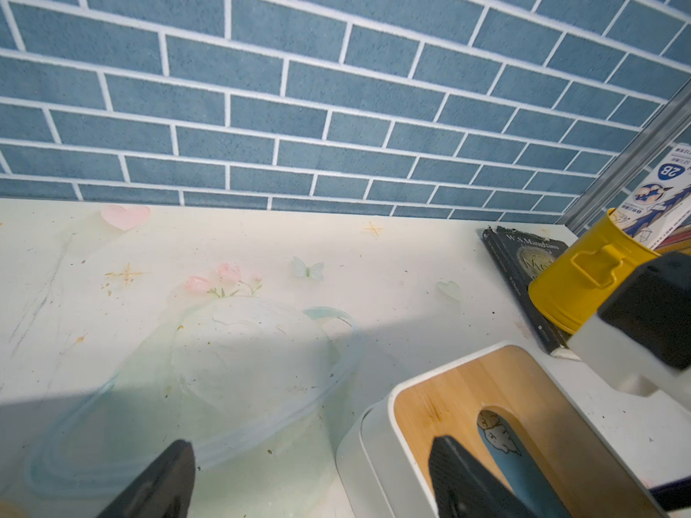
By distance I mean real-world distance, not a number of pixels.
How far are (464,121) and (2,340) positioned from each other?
0.562m

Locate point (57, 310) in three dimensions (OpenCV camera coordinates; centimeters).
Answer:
(-25.6, 4.2, 22.8)

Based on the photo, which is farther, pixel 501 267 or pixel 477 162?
pixel 477 162

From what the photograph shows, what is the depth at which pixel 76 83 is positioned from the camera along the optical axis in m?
0.280

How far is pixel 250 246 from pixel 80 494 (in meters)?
0.250

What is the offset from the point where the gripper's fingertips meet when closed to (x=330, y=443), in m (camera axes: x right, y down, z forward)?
(-0.002, 0.083, 0.135)

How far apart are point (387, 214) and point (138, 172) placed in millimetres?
377

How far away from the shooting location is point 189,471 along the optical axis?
0.079 m

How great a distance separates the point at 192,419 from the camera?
205mm

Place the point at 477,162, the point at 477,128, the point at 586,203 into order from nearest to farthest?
the point at 477,128
the point at 477,162
the point at 586,203

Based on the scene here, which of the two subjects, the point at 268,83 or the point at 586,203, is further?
the point at 586,203

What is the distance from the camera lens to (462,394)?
17.9 centimetres

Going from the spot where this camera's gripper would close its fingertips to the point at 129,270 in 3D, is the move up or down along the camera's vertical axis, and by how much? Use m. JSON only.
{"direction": "up", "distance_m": 0.045}

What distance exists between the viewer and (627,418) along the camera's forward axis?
0.345m

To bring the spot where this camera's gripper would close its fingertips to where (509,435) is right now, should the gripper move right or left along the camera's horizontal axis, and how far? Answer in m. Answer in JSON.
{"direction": "right", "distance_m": 0.110}

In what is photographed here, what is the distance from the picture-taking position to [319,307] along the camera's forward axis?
317mm

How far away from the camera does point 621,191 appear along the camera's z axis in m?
0.618

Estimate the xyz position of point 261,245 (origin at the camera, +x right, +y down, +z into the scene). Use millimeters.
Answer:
(-108, -15, 356)

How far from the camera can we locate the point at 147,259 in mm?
292

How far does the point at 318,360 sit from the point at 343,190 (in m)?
0.270

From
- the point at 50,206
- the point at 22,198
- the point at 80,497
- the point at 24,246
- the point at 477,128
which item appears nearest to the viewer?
the point at 80,497

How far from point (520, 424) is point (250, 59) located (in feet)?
1.259

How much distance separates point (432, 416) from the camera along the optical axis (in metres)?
0.163

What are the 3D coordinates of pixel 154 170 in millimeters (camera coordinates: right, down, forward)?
(-247, -107, 355)

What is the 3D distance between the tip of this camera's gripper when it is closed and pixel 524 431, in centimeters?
15.0

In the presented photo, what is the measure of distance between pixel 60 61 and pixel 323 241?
32.3 centimetres
